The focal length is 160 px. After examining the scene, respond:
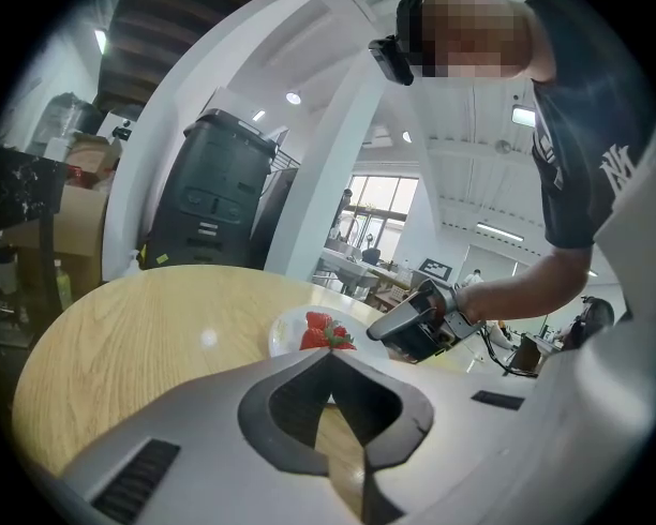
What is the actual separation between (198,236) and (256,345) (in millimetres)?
832

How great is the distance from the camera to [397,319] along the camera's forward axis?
0.206 m

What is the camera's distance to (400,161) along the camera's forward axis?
479.9 cm

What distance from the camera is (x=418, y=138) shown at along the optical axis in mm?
1631

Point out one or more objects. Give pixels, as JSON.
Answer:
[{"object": "plate", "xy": [288, 333]}]

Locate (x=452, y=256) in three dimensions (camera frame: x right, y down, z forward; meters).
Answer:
(3.811, -0.192, 4.202)

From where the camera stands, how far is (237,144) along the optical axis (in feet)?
2.219

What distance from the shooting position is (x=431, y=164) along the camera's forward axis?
6.804 ft

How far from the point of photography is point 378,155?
17.355ft

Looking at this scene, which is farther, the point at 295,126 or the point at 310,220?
the point at 295,126

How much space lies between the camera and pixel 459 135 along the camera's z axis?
4.634 ft

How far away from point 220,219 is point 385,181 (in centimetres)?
638.4

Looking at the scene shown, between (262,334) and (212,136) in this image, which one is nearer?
(262,334)

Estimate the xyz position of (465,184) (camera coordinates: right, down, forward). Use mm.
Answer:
(2525, -1452, 2264)

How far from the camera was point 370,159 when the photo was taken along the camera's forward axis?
552.1cm

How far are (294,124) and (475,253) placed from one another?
7947mm

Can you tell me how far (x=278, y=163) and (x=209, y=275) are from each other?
6.910 metres

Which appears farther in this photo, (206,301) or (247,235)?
(247,235)
